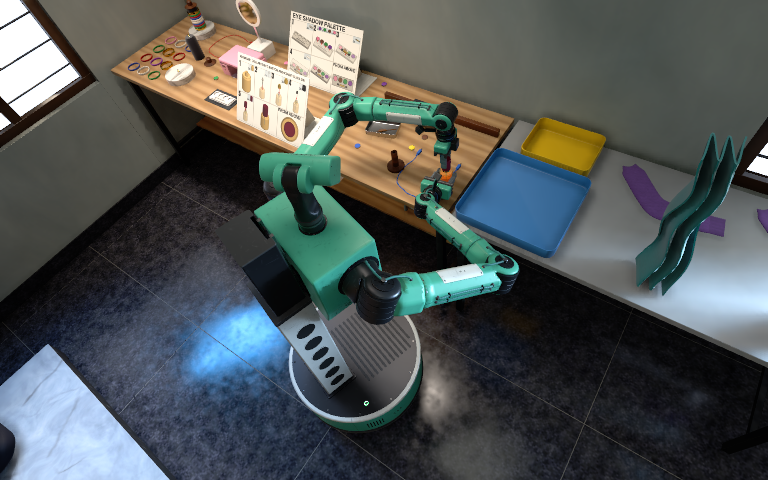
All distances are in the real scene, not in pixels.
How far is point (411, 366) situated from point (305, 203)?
1023mm

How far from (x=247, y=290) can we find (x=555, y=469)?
1.73m

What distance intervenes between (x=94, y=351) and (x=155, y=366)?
0.39 meters

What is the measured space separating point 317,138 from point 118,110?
5.954 feet

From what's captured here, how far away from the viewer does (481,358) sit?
6.948 ft

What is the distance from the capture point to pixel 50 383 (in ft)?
7.15

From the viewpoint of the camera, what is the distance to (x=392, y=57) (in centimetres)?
205.8

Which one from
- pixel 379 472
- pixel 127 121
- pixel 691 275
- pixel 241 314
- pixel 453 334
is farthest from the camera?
pixel 127 121

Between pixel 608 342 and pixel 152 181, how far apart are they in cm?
288.5

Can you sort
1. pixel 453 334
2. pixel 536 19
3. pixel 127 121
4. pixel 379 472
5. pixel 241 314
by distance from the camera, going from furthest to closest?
pixel 127 121 > pixel 241 314 > pixel 453 334 > pixel 379 472 > pixel 536 19

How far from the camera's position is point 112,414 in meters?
2.08

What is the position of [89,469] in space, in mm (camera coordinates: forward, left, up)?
(1930, 1268, -988)

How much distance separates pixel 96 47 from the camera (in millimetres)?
2398

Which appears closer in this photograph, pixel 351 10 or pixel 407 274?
pixel 407 274

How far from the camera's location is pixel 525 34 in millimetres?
1604

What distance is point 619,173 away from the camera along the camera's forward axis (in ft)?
5.44

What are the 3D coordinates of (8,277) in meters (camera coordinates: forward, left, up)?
(2.507, 2.101, -0.210)

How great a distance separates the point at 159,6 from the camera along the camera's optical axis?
2.58 meters

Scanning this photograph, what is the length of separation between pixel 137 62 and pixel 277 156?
196.5 centimetres

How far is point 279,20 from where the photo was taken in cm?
232.1

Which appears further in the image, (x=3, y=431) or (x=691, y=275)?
(x=3, y=431)

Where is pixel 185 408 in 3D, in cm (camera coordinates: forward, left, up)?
(215.4, 95.4, -81.0)

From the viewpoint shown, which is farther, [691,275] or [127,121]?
[127,121]
